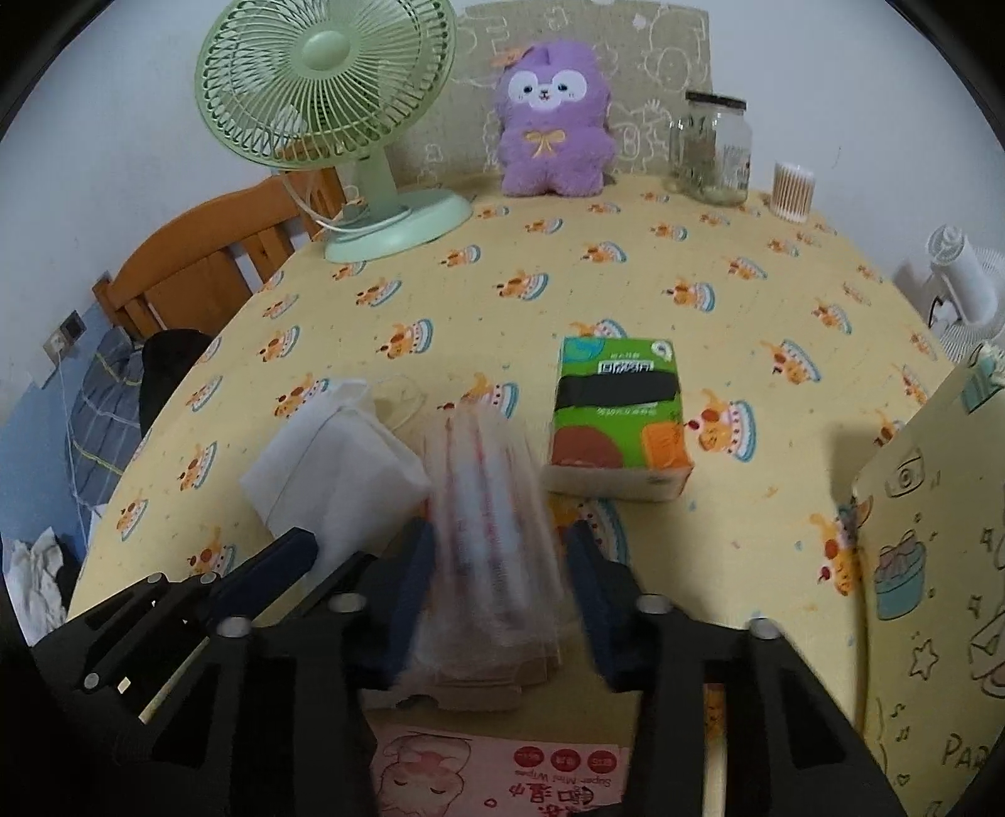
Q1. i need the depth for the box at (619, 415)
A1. Somewhere near 141 millimeters.

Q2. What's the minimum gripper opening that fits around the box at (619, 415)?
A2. Looks like 50 millimeters.

